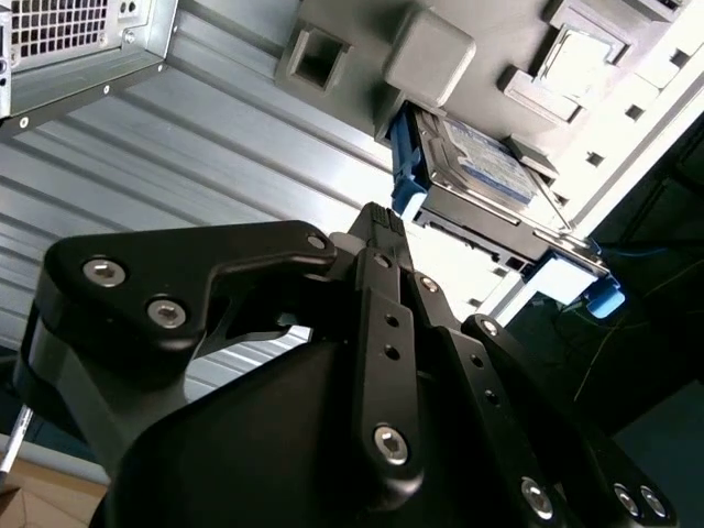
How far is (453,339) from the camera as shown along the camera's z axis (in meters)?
0.100

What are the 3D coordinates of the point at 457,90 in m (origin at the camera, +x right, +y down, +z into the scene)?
(0.075, -0.120, 0.305)

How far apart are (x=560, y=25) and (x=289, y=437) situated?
0.304m

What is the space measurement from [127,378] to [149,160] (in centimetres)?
32.6

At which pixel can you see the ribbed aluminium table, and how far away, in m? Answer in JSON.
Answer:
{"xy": [221, 144], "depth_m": 0.342}

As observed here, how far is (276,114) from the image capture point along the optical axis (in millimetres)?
327

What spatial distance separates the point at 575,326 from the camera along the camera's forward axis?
4.683 ft

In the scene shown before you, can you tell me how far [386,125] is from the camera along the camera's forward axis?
0.284 metres

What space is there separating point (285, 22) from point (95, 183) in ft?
0.690

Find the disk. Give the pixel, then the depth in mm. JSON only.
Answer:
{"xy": [484, 165], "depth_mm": 241}

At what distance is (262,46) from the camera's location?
0.989 ft

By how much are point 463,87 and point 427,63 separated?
0.488ft

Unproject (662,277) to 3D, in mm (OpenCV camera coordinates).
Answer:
(941, 48, 1298)

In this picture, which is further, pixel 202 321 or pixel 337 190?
pixel 337 190

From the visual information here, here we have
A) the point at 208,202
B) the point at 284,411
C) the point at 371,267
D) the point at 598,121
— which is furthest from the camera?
the point at 208,202

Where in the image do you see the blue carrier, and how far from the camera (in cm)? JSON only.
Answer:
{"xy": [407, 182], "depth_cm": 18.6}

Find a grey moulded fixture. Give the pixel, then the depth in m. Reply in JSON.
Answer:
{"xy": [435, 50], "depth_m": 0.167}

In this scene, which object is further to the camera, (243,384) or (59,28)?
(59,28)

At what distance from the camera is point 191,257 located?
86mm

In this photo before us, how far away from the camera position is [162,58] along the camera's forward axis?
298 millimetres

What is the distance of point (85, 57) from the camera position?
0.234 meters
